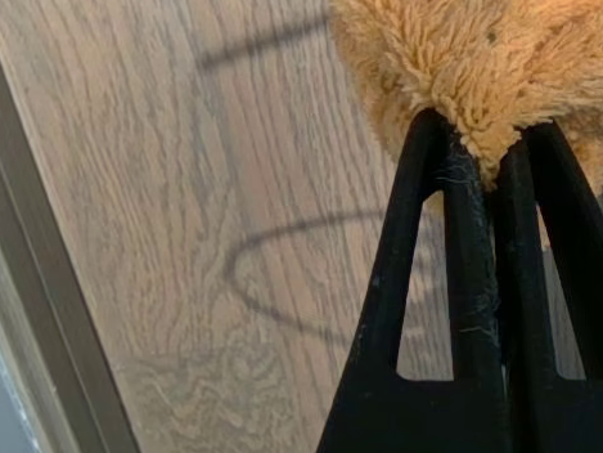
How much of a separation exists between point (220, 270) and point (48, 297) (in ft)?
0.335

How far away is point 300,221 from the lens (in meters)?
0.521

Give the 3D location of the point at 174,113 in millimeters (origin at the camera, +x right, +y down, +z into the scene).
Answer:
(-72, -66, 498)

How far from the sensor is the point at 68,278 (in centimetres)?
55.2

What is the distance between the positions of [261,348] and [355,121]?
0.173 metres

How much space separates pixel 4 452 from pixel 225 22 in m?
0.272

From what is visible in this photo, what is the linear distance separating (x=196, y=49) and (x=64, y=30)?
0.074 meters

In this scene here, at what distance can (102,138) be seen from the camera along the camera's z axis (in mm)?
512

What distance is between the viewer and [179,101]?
0.494m

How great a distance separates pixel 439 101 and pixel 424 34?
0.035ft

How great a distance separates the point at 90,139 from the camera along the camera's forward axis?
51.4 cm

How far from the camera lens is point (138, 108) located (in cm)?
49.9

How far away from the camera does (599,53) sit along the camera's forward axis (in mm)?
128

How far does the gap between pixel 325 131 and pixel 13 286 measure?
196 millimetres

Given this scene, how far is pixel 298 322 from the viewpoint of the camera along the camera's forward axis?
0.556 m

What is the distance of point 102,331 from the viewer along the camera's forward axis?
1.905 ft

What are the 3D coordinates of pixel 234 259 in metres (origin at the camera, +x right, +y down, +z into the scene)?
(-0.040, 0.020, 0.540)

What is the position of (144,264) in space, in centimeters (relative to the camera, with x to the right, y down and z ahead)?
(-9.7, 2.3, 55.0)
